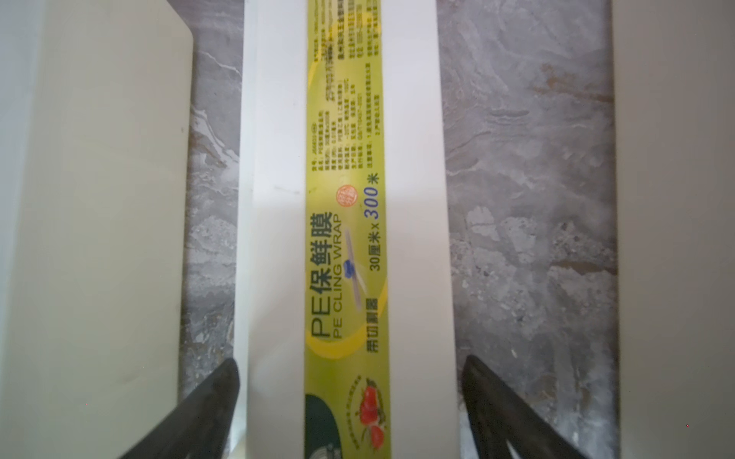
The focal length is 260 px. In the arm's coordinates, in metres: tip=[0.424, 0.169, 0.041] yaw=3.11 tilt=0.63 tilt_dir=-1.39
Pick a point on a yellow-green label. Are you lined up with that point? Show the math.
Yellow-green label: at (344, 198)
Spot straight below the gripper: (354, 372)
Offset right in the picture ≈ -0.001 m
Offset up in the picture ≈ 0.057 m
Picture right, in the arm's axes = (cos(yaw), sin(yaw)) = (cos(3.11), sin(3.11)) = (-1.000, 0.032)
Picture up, in the arm's axes = (-sin(yaw), cos(yaw)) = (-0.032, -1.000)
Move = offset right × picture right + offset up × picture up = -0.001 × (-1.000, 0.032) + 0.057 × (-0.032, -1.000) = (-0.001, -0.057) m
Target = tip + move = (0.424, 0.169) + (-0.001, -0.057) = (0.423, 0.112) m
Distance to move = √((-0.001)² + (-0.057)²) = 0.057 m
Lined up (within 0.02 m)? 0.057 ≥ 0.02, so no
